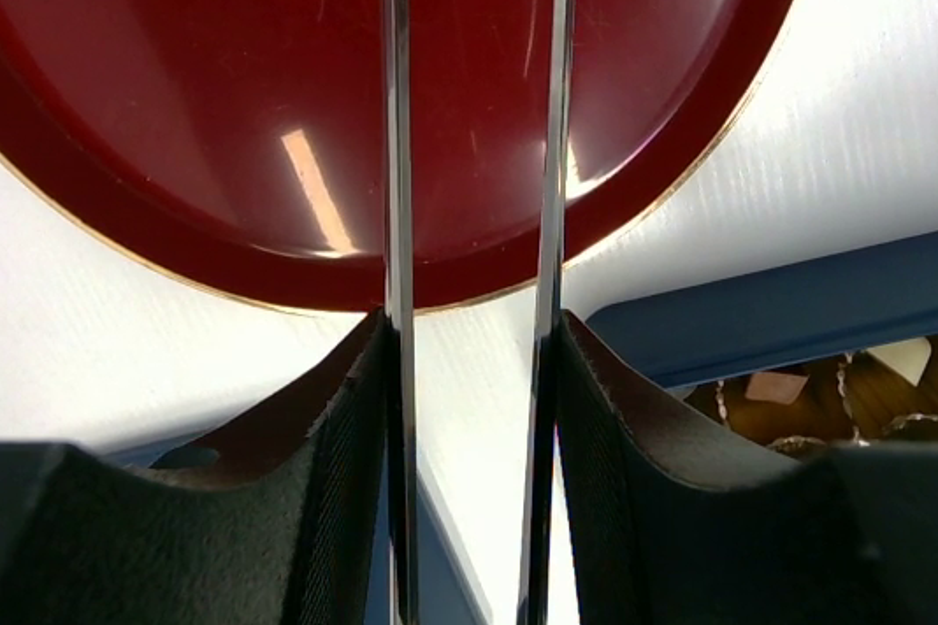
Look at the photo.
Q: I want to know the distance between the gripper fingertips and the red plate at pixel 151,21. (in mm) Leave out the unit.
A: 176
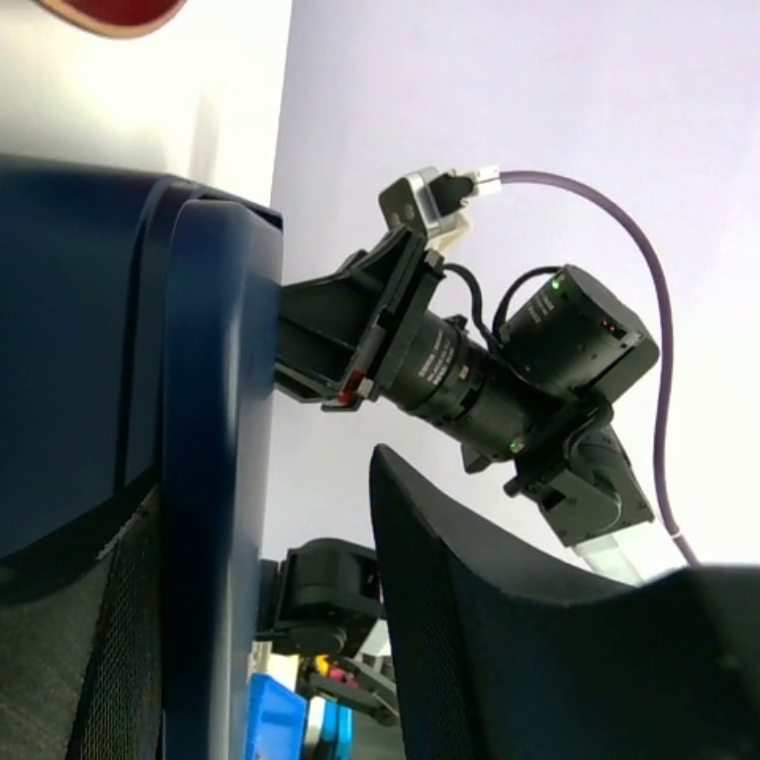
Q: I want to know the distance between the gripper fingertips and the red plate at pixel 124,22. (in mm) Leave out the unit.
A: 122
